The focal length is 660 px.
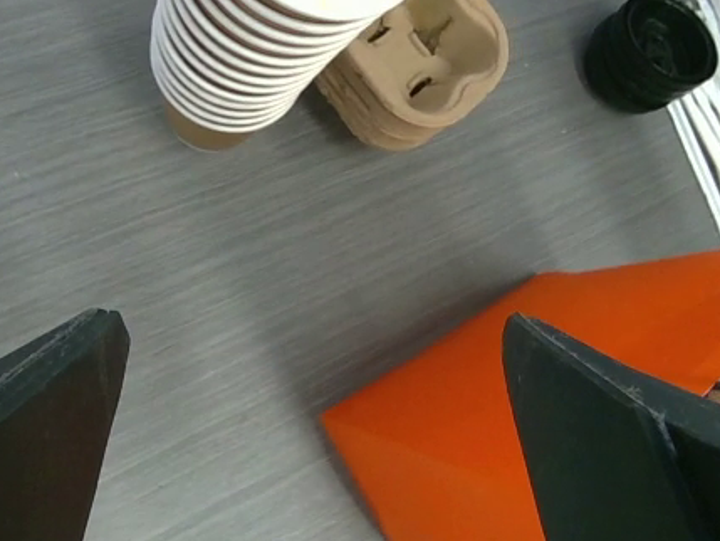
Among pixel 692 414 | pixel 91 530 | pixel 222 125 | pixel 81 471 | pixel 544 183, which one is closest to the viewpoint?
pixel 692 414

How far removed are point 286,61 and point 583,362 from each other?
0.665 feet

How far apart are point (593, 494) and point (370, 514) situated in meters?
0.37

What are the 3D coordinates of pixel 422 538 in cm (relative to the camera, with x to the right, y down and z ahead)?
(3.5, 15.3, 38.4)

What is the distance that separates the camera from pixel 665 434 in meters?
0.08

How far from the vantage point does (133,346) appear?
1.380 ft

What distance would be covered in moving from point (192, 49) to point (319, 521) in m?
0.32

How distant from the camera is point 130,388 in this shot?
41.7 cm

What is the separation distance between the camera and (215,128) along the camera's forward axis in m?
0.36

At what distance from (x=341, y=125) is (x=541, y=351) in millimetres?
386

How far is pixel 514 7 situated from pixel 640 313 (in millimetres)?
339

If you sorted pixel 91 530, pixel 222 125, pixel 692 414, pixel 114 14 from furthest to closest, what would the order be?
pixel 114 14
pixel 91 530
pixel 222 125
pixel 692 414

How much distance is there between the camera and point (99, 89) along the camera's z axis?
0.43 meters

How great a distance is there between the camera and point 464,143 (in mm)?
521

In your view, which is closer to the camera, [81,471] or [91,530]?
[81,471]

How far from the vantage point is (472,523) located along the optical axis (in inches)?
12.20

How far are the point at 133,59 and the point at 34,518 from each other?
15.79 inches

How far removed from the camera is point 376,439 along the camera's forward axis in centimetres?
37.1

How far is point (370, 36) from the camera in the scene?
1.410ft

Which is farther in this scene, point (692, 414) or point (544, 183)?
point (544, 183)

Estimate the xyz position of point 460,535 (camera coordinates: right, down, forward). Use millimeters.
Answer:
(49, 129, 330)

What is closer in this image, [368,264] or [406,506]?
[406,506]

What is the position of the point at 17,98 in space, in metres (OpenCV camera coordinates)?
(-0.224, -0.112, 0.413)
